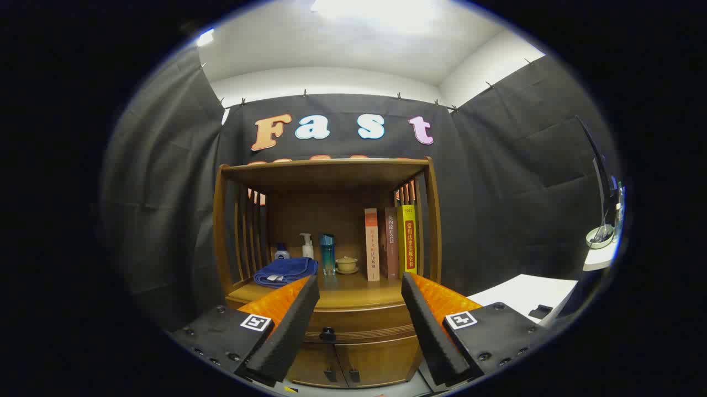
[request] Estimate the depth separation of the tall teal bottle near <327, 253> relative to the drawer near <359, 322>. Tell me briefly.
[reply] Something like 0.335 metres.
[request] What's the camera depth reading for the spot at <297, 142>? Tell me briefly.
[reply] 1.184 metres from the camera.
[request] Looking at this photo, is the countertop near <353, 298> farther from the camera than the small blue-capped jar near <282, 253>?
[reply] Nope.
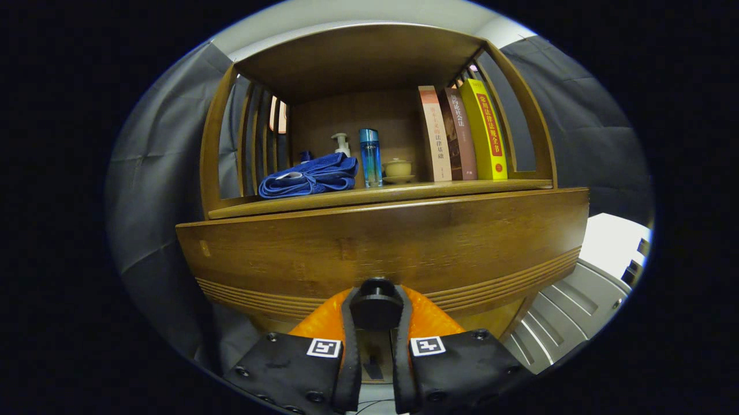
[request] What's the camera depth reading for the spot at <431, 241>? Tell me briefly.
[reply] 0.161 metres from the camera.
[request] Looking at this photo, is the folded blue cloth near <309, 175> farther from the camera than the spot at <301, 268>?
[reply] Yep.
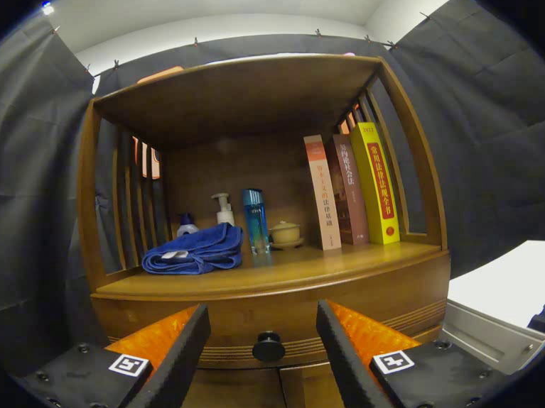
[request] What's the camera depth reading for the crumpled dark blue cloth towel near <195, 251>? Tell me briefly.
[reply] 0.413 metres from the camera.
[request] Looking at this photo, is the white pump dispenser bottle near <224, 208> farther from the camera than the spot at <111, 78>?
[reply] Nope.
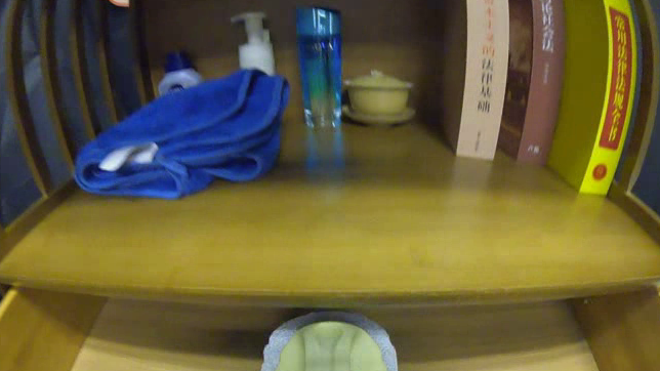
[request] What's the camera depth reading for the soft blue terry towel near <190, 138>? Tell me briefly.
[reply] 0.257 metres from the camera.
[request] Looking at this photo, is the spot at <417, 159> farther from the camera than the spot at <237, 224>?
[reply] Yep.
